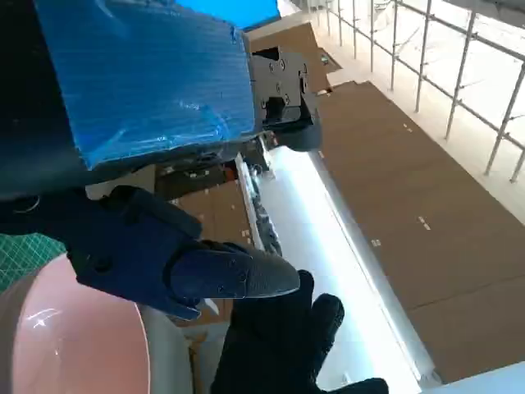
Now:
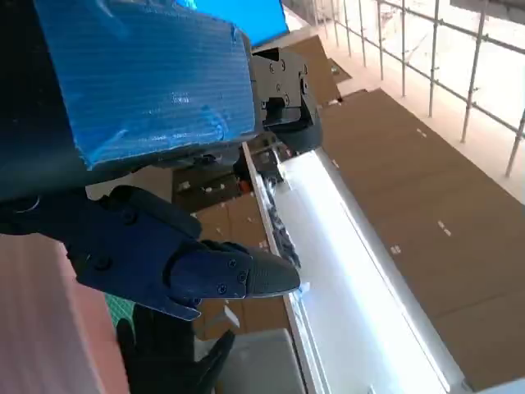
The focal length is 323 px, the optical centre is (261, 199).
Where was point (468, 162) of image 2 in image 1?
[451, 159]
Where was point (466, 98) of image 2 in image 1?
[452, 95]
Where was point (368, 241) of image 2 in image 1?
[350, 233]
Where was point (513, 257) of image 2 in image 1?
[488, 253]
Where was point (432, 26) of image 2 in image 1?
[424, 21]
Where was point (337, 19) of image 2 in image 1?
[330, 7]
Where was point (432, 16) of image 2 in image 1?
[424, 10]
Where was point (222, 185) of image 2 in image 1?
[207, 172]
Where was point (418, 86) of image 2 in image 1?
[406, 81]
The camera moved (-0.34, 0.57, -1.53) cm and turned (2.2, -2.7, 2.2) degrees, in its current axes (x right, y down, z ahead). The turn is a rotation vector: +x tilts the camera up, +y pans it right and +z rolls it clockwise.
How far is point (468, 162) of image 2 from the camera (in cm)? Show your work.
In image 1: (451, 159)
Lens distortion: small
Without the rotation = (451, 159) rotated by (-2.2, 2.7, -2.2) degrees = (470, 163)
Disparity in x = 470 - 468 = 2 px, too small to triangulate
Depth by eye ≈ 217.8 cm
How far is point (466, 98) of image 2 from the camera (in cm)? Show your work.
In image 1: (452, 95)
Lens distortion: small
Without the rotation = (452, 95) rotated by (-2.2, 2.7, -2.2) degrees = (467, 98)
Disparity in x = 467 - 466 = 1 px, too small to triangulate
Depth by eye ≈ 293.2 cm
